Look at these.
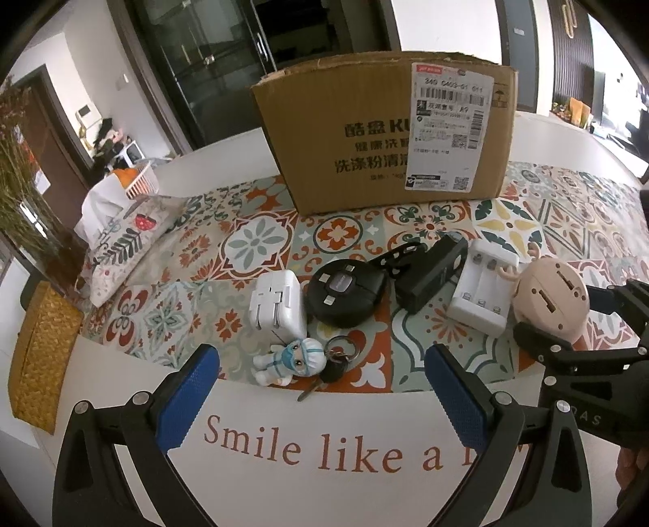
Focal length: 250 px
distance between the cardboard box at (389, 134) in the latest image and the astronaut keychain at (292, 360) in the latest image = 19.5 centimetres
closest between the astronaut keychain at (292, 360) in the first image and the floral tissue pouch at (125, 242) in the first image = The astronaut keychain
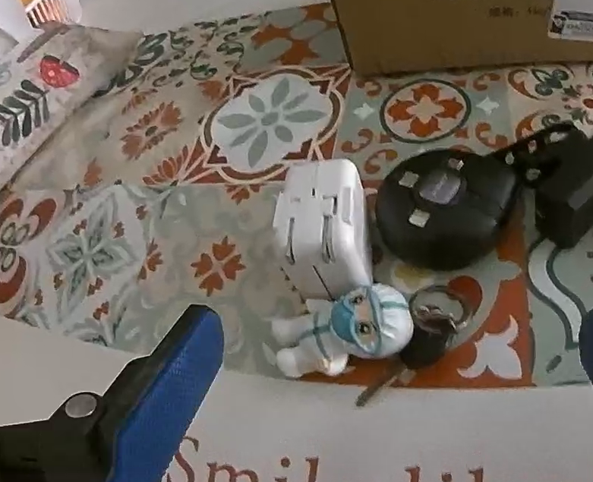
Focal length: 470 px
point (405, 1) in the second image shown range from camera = 21.8 centimetres
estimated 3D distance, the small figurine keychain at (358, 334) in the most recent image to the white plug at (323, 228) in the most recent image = 3.9 centimetres
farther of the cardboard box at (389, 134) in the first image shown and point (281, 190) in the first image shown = Point (281, 190) in the first image shown
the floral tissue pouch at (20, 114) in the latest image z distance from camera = 32.5 centimetres
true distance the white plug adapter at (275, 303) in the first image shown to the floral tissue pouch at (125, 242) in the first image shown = 30.6 centimetres
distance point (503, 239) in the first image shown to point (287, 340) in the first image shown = 22.1 centimetres
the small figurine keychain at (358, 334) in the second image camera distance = 16.0 centimetres
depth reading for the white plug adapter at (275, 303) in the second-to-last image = 16.1 centimetres
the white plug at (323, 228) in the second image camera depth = 16.3 centimetres
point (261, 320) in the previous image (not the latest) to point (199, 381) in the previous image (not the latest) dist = 7.1 centimetres
